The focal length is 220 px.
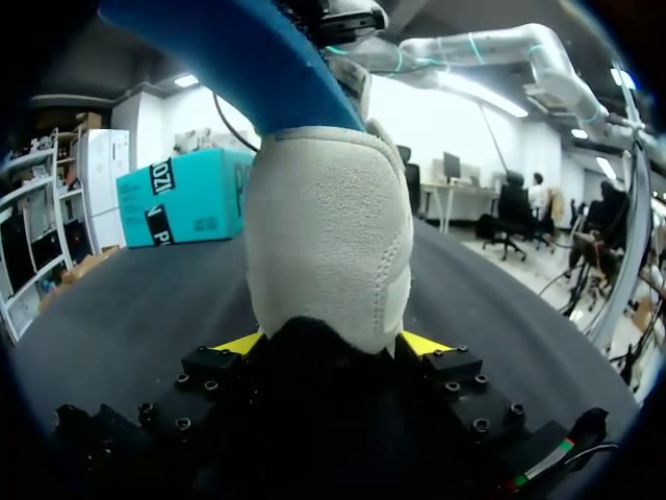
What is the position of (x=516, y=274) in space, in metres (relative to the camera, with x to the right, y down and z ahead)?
(1.977, 0.202, 1.764)

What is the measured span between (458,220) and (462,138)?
1.462 metres

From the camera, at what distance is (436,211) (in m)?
3.274

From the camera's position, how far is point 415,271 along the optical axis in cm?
23.2

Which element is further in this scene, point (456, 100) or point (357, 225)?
point (456, 100)

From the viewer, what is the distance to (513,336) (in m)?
0.120

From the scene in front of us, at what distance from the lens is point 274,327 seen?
3.48 inches

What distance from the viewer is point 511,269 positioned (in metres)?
1.874

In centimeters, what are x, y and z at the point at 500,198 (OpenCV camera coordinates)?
(233.4, -80.4, 236.4)

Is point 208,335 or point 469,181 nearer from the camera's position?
point 208,335

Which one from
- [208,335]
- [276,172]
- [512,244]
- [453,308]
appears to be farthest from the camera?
[512,244]

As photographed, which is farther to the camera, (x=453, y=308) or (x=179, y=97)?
(x=179, y=97)

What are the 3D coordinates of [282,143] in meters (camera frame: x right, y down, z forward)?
(-0.020, -0.044, 0.076)

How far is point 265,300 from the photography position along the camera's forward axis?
8.8 centimetres

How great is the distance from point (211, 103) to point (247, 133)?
3.509 ft

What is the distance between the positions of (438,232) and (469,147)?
375.3 centimetres

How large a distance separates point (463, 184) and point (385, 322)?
349.7cm

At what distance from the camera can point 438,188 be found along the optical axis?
252.1 centimetres

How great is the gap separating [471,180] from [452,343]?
11.217ft

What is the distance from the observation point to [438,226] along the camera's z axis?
10.430 ft

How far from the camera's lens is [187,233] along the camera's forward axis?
1.085ft

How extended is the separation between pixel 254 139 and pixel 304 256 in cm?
304.0

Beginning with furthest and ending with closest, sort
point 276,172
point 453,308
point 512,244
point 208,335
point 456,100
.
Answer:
1. point 456,100
2. point 512,244
3. point 453,308
4. point 208,335
5. point 276,172
